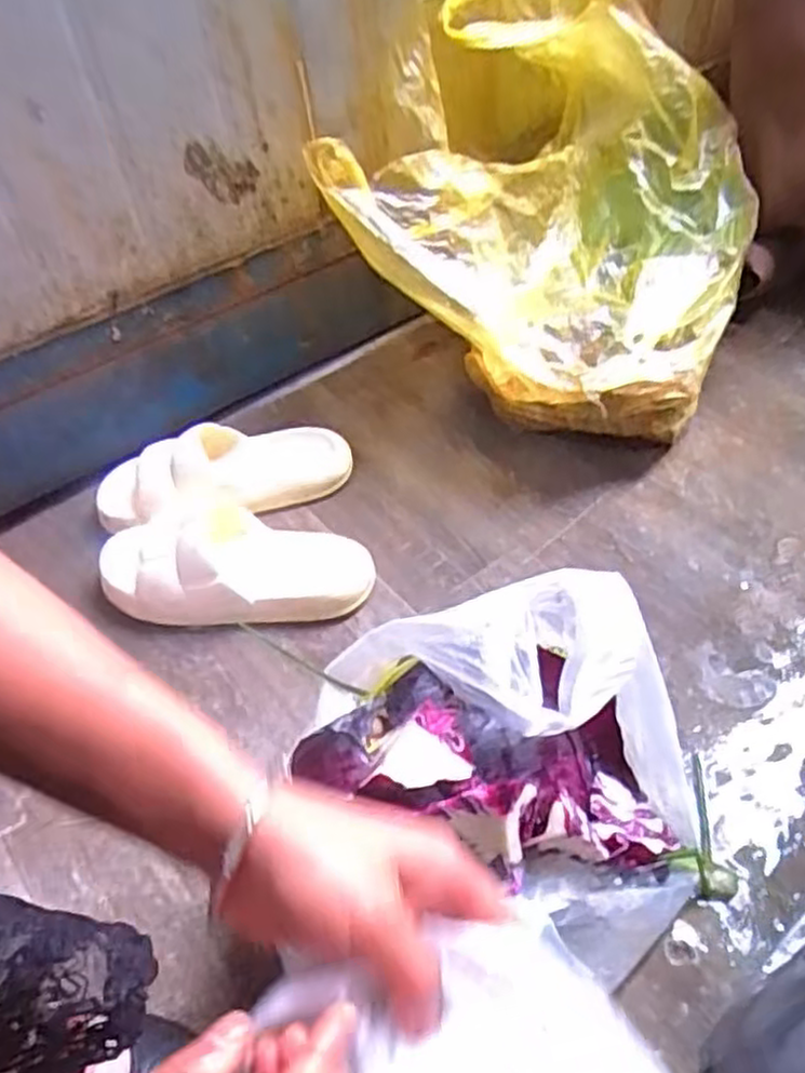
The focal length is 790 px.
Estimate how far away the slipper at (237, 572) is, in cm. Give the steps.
Opposite edges: (98, 565), (375, 565)
Real size across the line of sight ≈ 24.6 cm
Apparent size = 375 - 98 = 277 px
Depth = focal length · real size / apparent size = 790 · 24.6 / 277 = 70.2 cm
